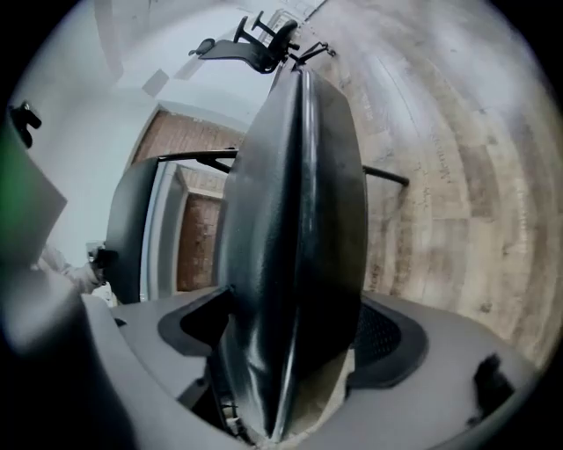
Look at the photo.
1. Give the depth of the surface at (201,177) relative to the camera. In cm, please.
134.7 cm.
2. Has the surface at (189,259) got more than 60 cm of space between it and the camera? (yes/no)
Yes
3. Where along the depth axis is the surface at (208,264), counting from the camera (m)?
Estimated at 1.406 m.
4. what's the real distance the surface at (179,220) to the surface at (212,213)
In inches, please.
They're about 15.3 in apart.
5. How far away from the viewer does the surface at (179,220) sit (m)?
About 1.151 m.
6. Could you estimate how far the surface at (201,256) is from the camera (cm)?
Estimated at 136.9 cm.
